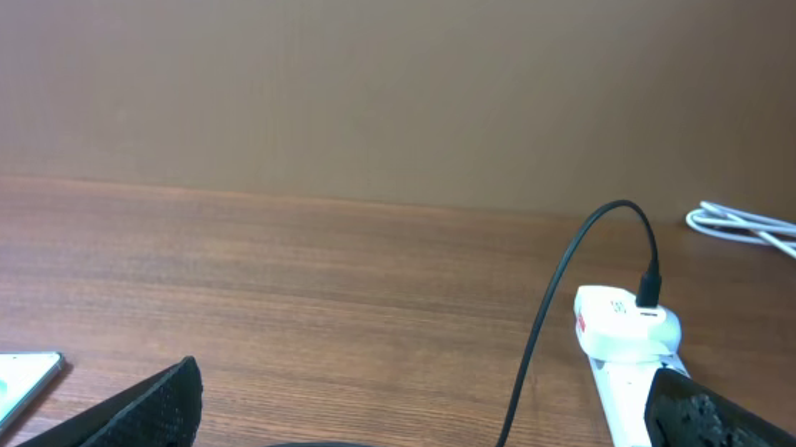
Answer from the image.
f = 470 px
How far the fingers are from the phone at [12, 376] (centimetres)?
37.4
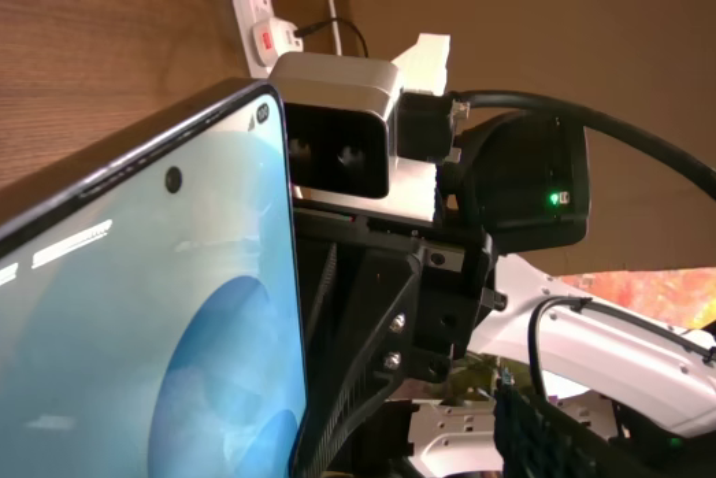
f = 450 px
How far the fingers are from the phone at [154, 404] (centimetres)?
4.3
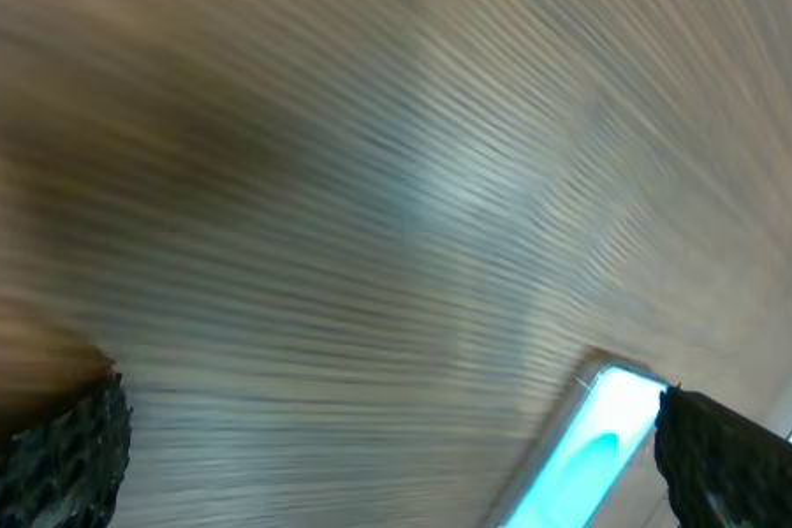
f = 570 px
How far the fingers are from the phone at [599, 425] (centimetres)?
13.9
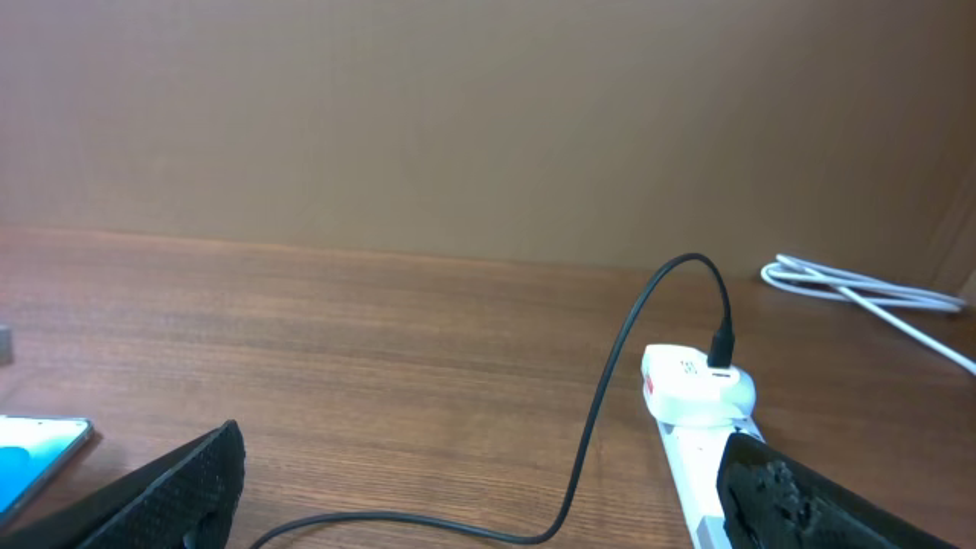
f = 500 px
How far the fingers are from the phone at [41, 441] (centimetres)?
37.3
